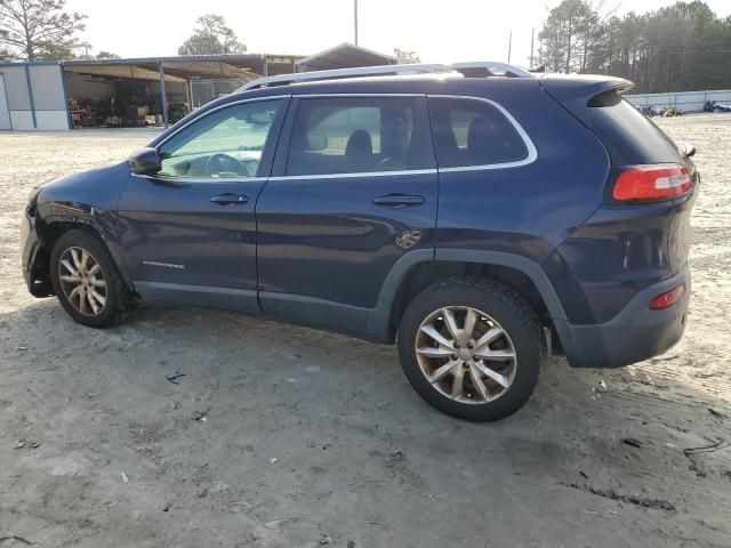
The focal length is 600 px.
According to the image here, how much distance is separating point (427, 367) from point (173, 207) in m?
2.02

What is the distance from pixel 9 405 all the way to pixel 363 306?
7.11 ft

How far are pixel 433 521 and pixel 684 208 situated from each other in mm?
1969

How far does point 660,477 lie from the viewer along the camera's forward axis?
9.22ft

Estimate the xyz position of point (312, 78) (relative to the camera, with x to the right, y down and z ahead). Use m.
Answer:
(-0.34, -1.25, 3.81)

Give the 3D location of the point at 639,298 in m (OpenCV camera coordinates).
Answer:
(1.31, 0.12, 2.87)

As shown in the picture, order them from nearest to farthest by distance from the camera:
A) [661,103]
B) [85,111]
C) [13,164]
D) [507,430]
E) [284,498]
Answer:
1. [284,498]
2. [507,430]
3. [13,164]
4. [85,111]
5. [661,103]

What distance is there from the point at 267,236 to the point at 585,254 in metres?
1.85

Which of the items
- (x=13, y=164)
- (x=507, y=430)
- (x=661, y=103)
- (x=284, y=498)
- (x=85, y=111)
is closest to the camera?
(x=284, y=498)

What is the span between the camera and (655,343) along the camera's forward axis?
2963 mm

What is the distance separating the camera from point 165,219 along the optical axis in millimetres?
4047

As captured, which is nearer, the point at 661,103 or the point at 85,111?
the point at 85,111

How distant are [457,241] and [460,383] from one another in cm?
78

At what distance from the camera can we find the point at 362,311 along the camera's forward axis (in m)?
3.49

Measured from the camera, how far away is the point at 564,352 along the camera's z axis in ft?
10.1

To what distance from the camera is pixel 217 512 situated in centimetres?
262

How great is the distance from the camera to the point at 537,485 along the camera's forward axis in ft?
9.09

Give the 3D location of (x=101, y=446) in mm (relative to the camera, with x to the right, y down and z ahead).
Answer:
(-1376, 900, 3104)

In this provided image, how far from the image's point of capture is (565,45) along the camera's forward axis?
7556cm

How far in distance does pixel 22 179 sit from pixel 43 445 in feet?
38.9

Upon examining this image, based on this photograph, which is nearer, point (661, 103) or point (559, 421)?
point (559, 421)

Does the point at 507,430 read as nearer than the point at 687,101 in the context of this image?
Yes

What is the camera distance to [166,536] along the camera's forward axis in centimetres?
247
